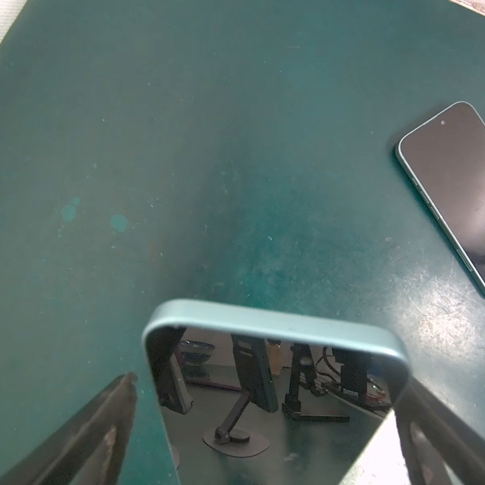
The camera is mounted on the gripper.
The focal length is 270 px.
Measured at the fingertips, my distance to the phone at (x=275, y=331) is 0.041 meters.
